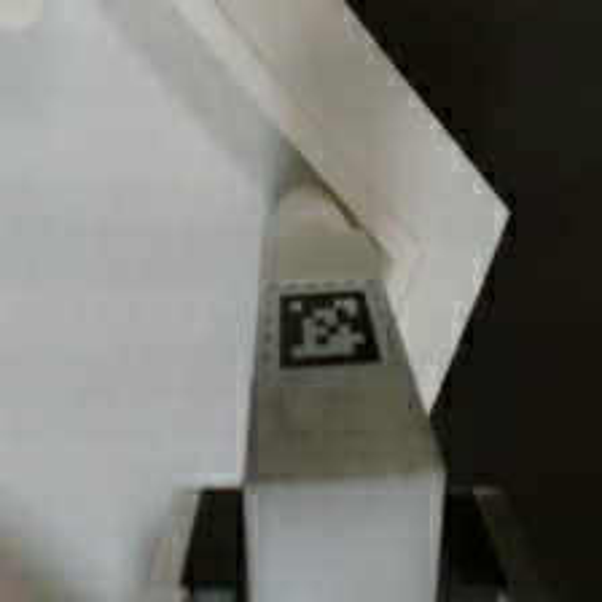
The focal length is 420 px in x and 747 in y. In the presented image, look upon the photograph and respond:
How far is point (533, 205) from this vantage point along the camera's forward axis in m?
0.17

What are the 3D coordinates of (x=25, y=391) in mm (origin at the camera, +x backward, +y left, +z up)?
(-164, 108, -21)

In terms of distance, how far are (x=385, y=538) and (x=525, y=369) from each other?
0.450 feet

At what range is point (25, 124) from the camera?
15.0 centimetres

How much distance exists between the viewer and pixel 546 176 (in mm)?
165

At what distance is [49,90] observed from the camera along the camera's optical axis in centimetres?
14.9

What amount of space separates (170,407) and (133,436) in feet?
0.05

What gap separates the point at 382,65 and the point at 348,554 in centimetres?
8.9

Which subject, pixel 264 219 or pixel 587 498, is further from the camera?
pixel 587 498

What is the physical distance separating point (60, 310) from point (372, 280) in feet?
0.41

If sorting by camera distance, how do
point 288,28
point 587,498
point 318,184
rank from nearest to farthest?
point 288,28 → point 318,184 → point 587,498

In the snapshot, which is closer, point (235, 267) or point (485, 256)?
point (485, 256)

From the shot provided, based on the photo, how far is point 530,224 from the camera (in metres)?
0.17

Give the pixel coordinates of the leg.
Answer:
[337,377]

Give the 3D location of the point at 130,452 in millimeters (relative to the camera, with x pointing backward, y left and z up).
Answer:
(-171, 70, -35)

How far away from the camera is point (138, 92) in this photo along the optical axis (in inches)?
5.93

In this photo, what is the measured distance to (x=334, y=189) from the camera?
0.13m

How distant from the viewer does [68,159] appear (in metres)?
0.15
